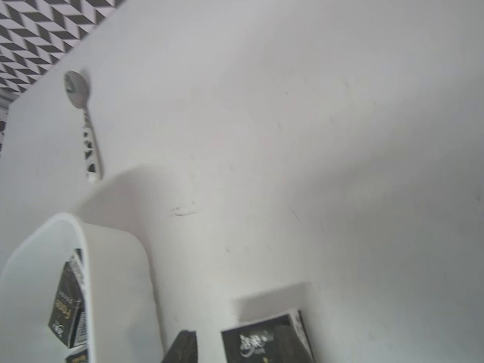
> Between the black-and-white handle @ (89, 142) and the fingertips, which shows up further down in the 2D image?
The fingertips
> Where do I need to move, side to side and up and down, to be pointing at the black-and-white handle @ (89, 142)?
14.7 centimetres left, 0.0 centimetres up
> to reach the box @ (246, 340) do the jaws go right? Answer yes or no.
Yes
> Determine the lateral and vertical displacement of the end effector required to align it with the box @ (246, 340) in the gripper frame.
1.4 centimetres right, 4.3 centimetres down
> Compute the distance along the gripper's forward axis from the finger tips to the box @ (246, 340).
About 2.8 centimetres
